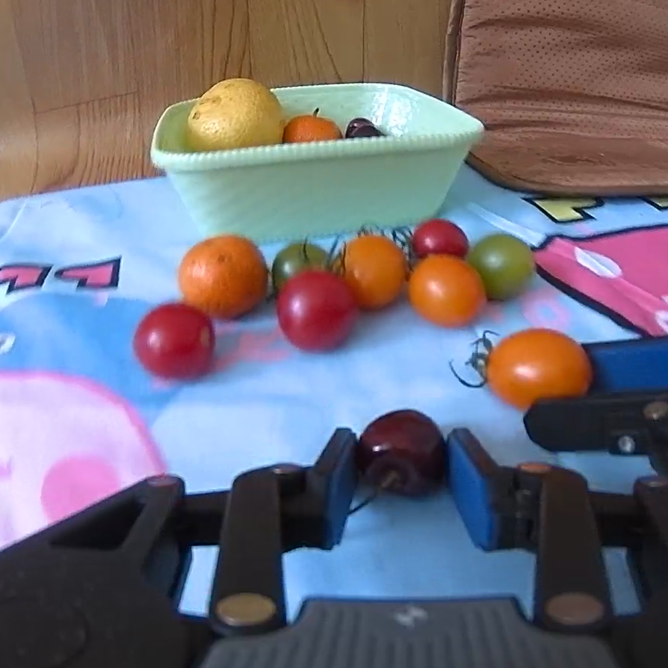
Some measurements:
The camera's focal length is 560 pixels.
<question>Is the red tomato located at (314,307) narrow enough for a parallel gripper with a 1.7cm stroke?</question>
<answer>No</answer>
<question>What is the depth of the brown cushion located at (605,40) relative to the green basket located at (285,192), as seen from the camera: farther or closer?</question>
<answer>Farther</answer>
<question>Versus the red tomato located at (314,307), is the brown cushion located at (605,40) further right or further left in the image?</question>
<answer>Right</answer>
